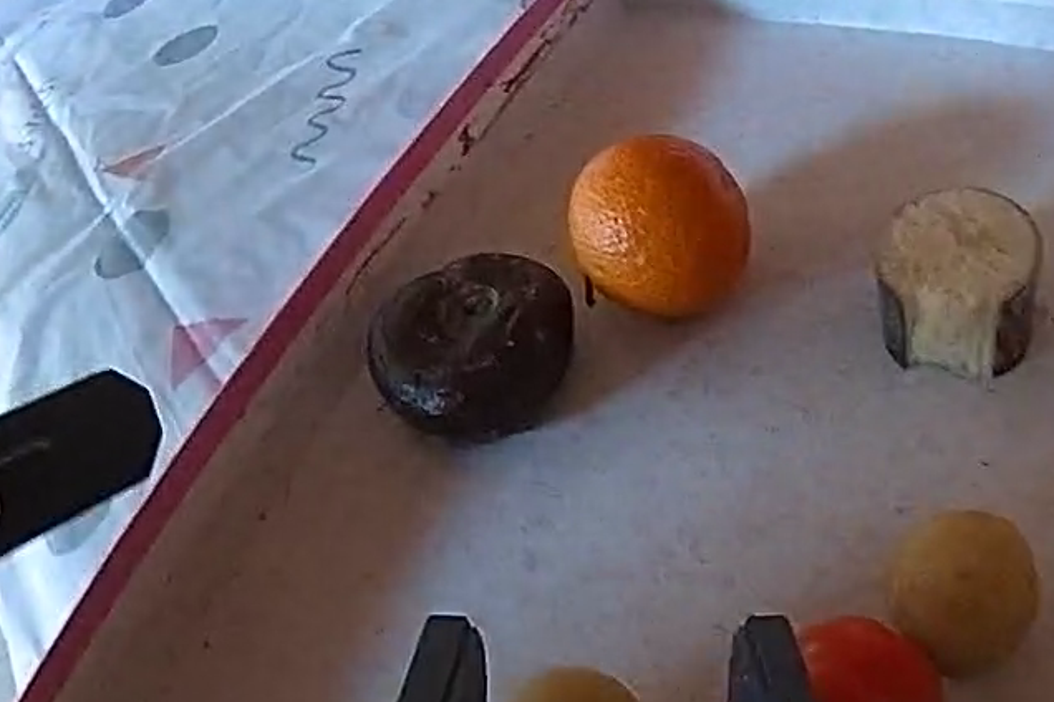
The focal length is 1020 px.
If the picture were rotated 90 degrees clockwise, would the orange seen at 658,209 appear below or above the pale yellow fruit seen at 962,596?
above
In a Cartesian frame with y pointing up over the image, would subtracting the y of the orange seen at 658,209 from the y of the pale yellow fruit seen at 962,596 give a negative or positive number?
negative
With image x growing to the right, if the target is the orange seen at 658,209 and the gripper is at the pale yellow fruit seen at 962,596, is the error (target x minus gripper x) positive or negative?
negative
